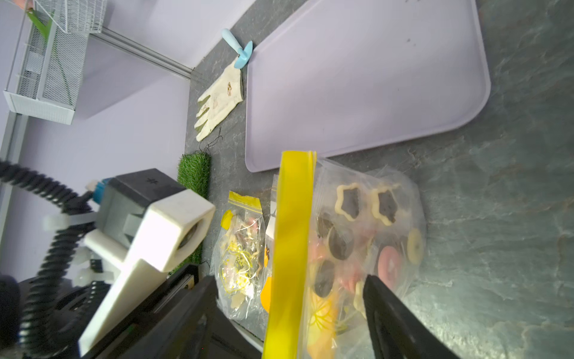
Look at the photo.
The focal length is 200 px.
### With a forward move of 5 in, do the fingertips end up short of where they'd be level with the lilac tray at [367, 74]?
Yep

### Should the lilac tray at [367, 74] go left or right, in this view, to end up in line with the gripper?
left

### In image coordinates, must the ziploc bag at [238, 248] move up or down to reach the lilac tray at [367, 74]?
up

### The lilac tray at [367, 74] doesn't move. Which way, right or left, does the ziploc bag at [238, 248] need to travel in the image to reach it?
right

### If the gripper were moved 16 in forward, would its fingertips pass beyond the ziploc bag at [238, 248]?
Yep

